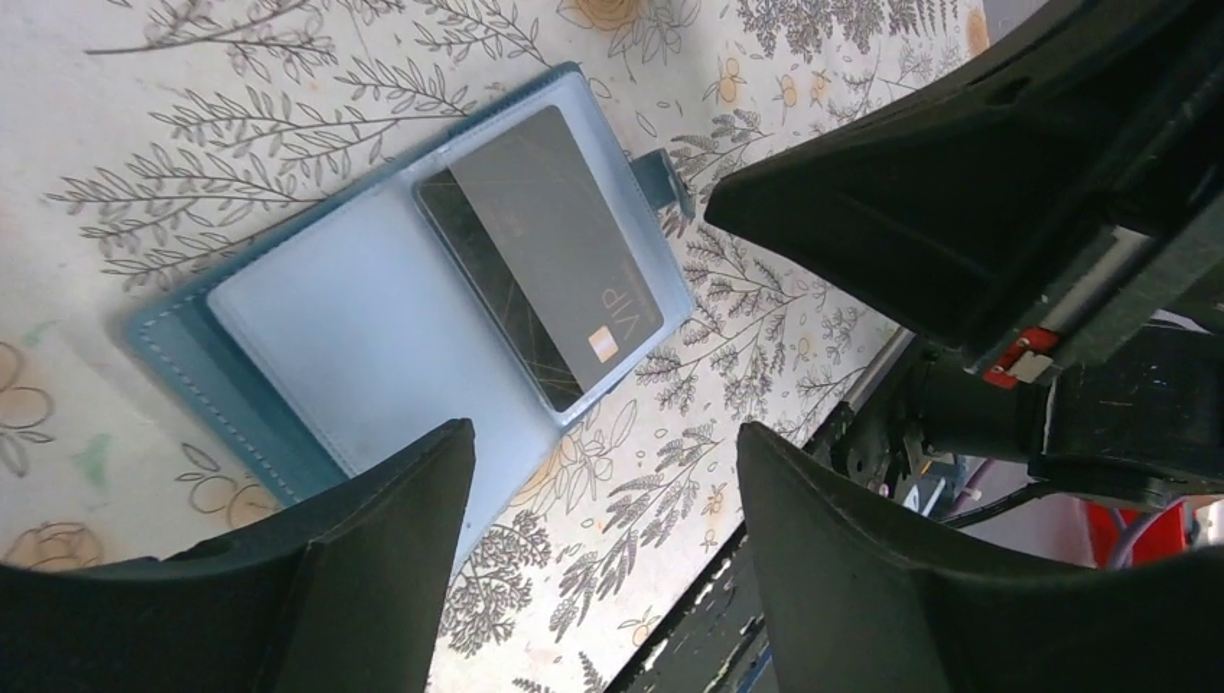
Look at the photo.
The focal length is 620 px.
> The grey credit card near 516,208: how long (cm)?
Roughly 8.3 centimetres at its longest.
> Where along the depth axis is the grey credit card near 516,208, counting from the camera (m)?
It's about 0.190 metres away.
